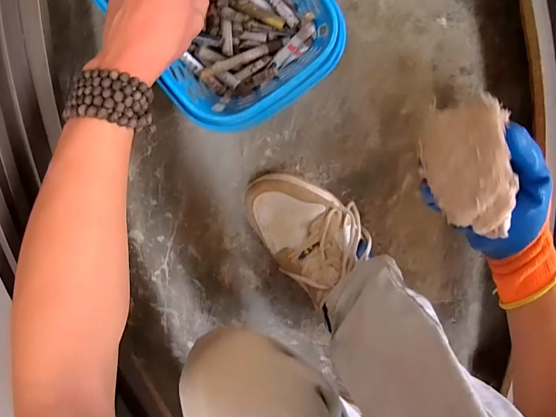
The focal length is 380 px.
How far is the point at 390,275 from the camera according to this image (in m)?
0.364

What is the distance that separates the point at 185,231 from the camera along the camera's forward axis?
1.698 feet

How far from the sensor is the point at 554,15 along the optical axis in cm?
27.8

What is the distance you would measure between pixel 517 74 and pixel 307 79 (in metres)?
0.348

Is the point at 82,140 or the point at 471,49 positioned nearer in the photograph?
the point at 82,140

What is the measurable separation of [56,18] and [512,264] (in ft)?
2.032

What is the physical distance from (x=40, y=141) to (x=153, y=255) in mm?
251

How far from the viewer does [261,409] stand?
316 mm

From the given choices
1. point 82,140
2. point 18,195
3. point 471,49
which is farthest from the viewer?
point 471,49

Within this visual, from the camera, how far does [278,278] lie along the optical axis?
541mm

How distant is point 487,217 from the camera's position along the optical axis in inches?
10.87

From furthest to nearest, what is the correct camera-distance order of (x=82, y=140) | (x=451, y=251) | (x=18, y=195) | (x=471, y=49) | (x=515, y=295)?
(x=451, y=251)
(x=471, y=49)
(x=515, y=295)
(x=18, y=195)
(x=82, y=140)

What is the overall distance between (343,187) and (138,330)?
390mm

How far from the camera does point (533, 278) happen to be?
30.0 cm

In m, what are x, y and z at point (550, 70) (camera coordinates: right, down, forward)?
(0.293, -0.147, 0.309)

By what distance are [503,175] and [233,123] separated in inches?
9.40

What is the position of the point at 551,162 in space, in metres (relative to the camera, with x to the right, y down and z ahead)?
(0.304, -0.052, 0.339)

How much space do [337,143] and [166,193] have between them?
235 mm

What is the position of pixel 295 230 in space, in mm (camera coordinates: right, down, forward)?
(21, 27, 457)

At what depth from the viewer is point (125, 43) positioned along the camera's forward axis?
25.1 cm

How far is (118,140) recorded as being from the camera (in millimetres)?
250
